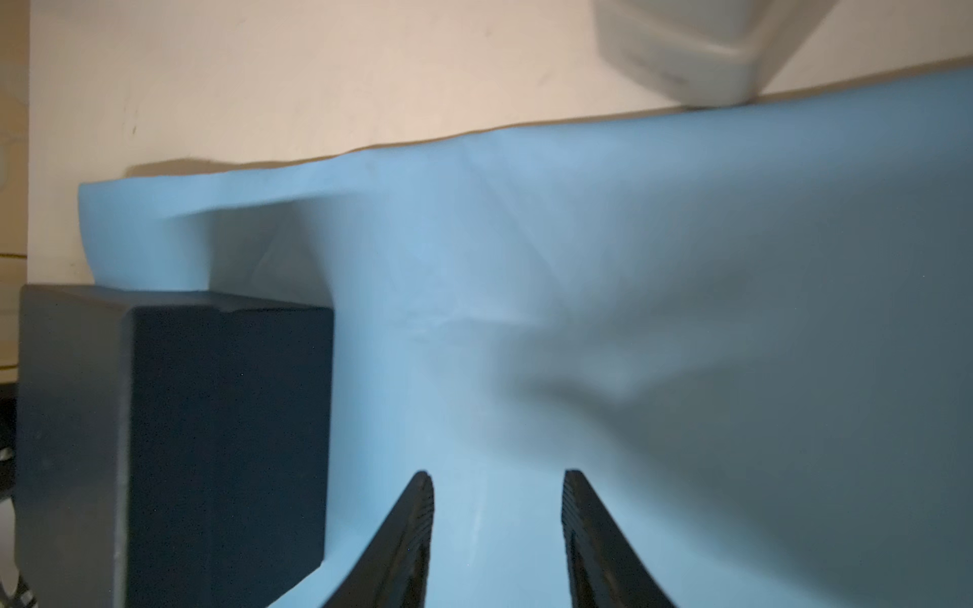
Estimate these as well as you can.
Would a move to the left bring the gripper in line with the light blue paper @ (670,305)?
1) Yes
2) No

2

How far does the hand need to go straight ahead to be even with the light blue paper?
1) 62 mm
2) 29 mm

2

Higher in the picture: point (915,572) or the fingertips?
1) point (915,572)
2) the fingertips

2

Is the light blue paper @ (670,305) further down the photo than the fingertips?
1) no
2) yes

1

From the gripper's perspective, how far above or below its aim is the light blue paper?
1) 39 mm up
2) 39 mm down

1

